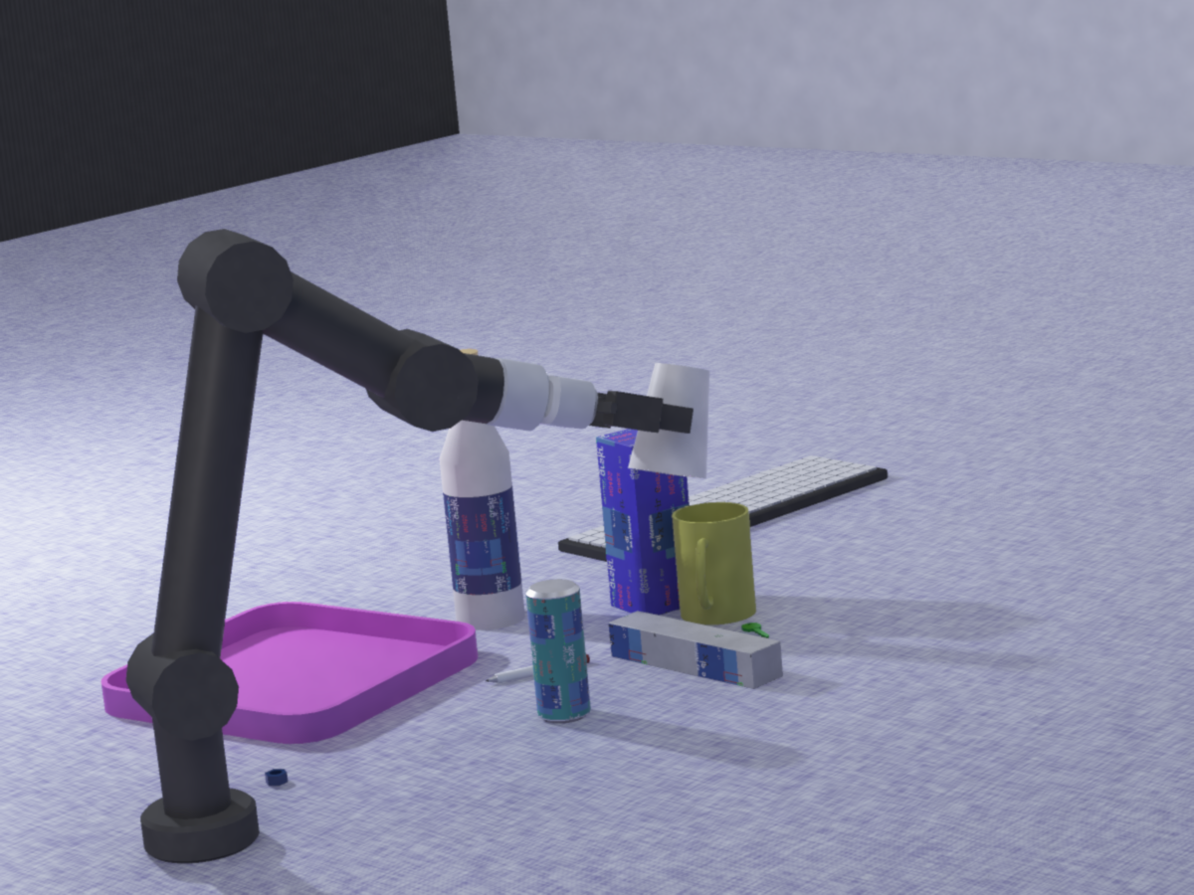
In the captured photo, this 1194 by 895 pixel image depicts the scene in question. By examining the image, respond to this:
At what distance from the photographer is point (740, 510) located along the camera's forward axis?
3.18 metres

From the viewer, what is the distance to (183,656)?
2579mm

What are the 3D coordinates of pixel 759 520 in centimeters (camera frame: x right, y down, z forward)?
(19.3, 8.7, 351.2)

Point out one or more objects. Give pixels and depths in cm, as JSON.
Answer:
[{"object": "box", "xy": [639, 528], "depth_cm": 316.9}, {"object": "nut", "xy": [276, 777], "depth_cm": 278.9}]

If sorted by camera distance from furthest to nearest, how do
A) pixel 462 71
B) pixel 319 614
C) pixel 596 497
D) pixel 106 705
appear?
pixel 462 71 → pixel 596 497 → pixel 319 614 → pixel 106 705

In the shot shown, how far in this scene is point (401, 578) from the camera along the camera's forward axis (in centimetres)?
342.6

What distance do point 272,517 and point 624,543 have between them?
27.41 inches

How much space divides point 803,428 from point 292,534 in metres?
0.73

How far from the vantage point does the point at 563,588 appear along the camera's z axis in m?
2.87

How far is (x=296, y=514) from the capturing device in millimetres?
3742

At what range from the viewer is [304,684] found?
120.80 inches

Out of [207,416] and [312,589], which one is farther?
[312,589]

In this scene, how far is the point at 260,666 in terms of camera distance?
314.0 cm

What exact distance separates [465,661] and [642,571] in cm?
22.8

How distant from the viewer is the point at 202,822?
8.584 ft

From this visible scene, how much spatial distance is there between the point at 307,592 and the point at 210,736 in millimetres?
789

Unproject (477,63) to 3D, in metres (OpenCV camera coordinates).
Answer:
(-0.278, -0.892, 6.863)

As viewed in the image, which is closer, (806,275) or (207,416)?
(207,416)
